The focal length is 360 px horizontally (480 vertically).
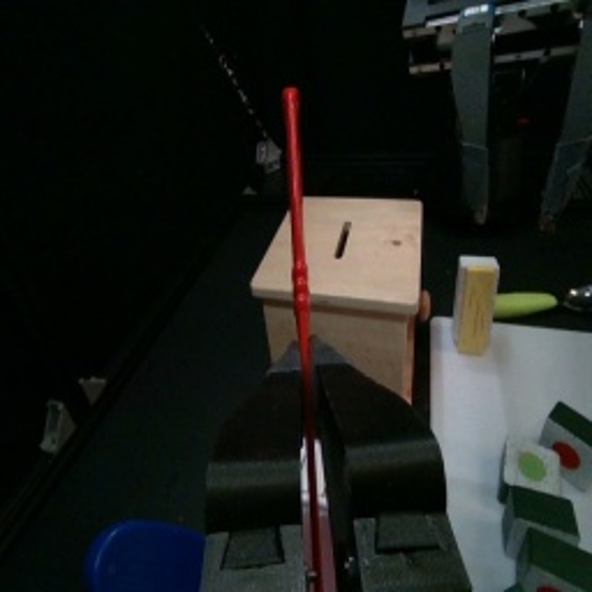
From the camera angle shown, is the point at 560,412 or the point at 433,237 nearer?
the point at 560,412

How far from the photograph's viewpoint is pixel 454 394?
0.341 m

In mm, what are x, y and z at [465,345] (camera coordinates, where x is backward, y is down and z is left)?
(-367, 35, -172)

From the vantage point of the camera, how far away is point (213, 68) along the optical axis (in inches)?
23.03

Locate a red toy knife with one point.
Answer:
[297,220]

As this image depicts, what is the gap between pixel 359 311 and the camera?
29.8 centimetres

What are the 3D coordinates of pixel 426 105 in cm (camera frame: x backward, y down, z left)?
(-66.3, -26.8, -23.9)

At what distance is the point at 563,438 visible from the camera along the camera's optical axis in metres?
0.266

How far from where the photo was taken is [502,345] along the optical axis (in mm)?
371

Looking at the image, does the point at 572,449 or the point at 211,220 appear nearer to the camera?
the point at 572,449

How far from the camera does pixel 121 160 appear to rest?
1.360 feet

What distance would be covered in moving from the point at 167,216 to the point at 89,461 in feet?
0.822

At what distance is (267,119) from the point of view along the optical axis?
2.516ft

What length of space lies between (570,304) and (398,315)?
241 mm

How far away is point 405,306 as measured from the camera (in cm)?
27.9

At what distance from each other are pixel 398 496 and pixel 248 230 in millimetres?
576

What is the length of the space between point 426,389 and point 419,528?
0.300 meters

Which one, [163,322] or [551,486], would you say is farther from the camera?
[163,322]
